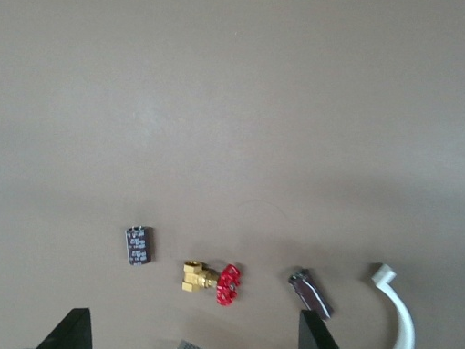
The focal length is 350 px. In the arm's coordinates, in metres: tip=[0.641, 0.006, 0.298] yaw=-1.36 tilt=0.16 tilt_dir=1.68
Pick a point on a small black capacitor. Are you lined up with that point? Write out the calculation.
Small black capacitor: at (138, 245)
Spot straight below the gripper: (246, 226)
Gap right in the image ≈ -0.140 m
Gap up in the image ≈ -0.023 m
Image right, in the arm's axes = (cos(yaw), sin(yaw)) = (cos(-1.36), sin(-1.36)) = (0.209, -0.978)
Image up, in the arm's axes = (-sin(yaw), cos(yaw)) = (0.978, 0.209)
Move = gap right × image right + gap up × image up = -0.140 × (0.209, -0.978) + (-0.023) × (0.978, 0.209) = (-0.052, 0.132) m
Goal = tip + move = (0.641, 0.006) + (-0.052, 0.132) = (0.589, 0.138) m
Distance to move = √((-0.052)² + 0.132²) = 0.142 m
Lined up (within 0.02 m)? 0.142 ≥ 0.02, so no
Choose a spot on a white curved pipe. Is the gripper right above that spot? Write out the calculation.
White curved pipe: at (408, 332)
Spot straight below the gripper: (246, 226)
Gap right in the image ≈ 0.193 m
Gap up in the image ≈ -0.123 m
Image right, in the arm's axes = (cos(yaw), sin(yaw)) = (cos(-1.36), sin(-1.36)) = (0.209, -0.978)
Image up, in the arm's axes = (-sin(yaw), cos(yaw)) = (0.978, 0.209)
Move = gap right × image right + gap up × image up = 0.193 × (0.209, -0.978) + (-0.123) × (0.978, 0.209) = (-0.080, -0.214) m
Goal = tip + move = (0.641, 0.006) + (-0.080, -0.214) = (0.561, -0.208) m
Distance to move = √((-0.080)² + (-0.214)²) = 0.228 m
Lined up (within 0.02 m)? 0.228 ≥ 0.02, so no
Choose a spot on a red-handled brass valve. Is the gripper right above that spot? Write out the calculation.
Red-handled brass valve: at (212, 280)
Spot straight below the gripper: (246, 226)
Gap right in the image ≈ -0.042 m
Gap up in the image ≈ -0.066 m
Image right, in the arm's axes = (cos(yaw), sin(yaw)) = (cos(-1.36), sin(-1.36)) = (0.209, -0.978)
Image up, in the arm's axes = (-sin(yaw), cos(yaw)) = (0.978, 0.209)
Move = gap right × image right + gap up × image up = -0.042 × (0.209, -0.978) + (-0.066) × (0.978, 0.209) = (-0.073, 0.027) m
Goal = tip + move = (0.641, 0.006) + (-0.073, 0.027) = (0.568, 0.033) m
Distance to move = √((-0.073)² + 0.027²) = 0.078 m
Lined up (within 0.02 m)? 0.078 ≥ 0.02, so no
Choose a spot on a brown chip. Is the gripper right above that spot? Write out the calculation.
Brown chip: at (310, 291)
Spot straight below the gripper: (246, 226)
Gap right in the image ≈ 0.079 m
Gap up in the image ≈ -0.076 m
Image right, in the arm's axes = (cos(yaw), sin(yaw)) = (cos(-1.36), sin(-1.36)) = (0.209, -0.978)
Image up, in the arm's axes = (-sin(yaw), cos(yaw)) = (0.978, 0.209)
Move = gap right × image right + gap up × image up = 0.079 × (0.209, -0.978) + (-0.076) × (0.978, 0.209) = (-0.058, -0.093) m
Goal = tip + move = (0.641, 0.006) + (-0.058, -0.093) = (0.583, -0.087) m
Distance to move = √((-0.058)² + (-0.093)²) = 0.110 m
Lined up (within 0.02 m)? 0.110 ≥ 0.02, so no
